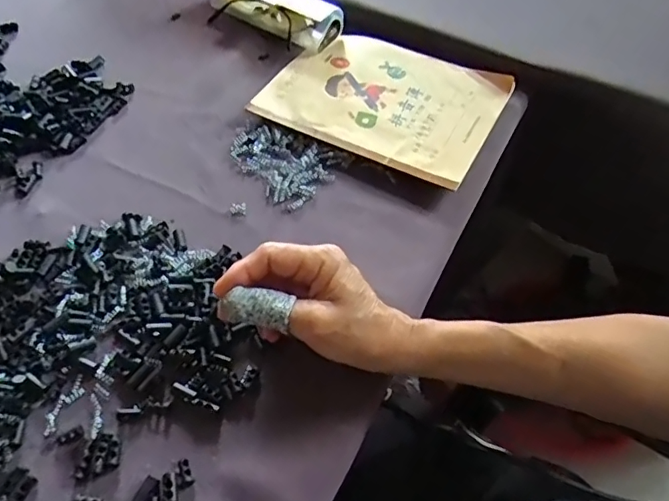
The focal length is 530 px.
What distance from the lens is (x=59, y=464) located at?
1.103 ft

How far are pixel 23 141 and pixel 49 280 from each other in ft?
0.509

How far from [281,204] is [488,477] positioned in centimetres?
27.2

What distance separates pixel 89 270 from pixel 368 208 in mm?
227

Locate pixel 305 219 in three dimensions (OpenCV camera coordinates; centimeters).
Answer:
(-2.4, -2.6, 43.8)

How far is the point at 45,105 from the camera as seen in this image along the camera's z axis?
499mm

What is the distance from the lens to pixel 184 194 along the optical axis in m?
0.457

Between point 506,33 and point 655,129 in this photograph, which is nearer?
point 655,129

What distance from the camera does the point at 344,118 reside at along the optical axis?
481mm

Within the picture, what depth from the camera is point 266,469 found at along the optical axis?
13.03 inches

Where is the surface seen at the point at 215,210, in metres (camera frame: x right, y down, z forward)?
(-0.101, -0.034, 0.447)

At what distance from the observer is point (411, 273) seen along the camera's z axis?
0.418m

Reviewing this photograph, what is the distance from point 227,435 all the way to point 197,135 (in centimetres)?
27.8

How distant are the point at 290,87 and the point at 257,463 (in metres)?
0.336

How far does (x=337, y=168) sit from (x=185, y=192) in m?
0.133

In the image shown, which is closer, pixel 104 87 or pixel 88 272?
pixel 88 272

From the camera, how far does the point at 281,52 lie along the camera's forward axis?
0.551m

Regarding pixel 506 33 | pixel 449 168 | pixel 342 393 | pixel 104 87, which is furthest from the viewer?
pixel 506 33

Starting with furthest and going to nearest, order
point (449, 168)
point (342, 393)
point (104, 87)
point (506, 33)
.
point (506, 33), point (104, 87), point (449, 168), point (342, 393)

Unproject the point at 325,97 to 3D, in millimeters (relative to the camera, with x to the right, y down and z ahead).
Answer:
(-8, -143, 494)

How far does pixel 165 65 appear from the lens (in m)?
0.544

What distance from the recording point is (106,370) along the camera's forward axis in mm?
365
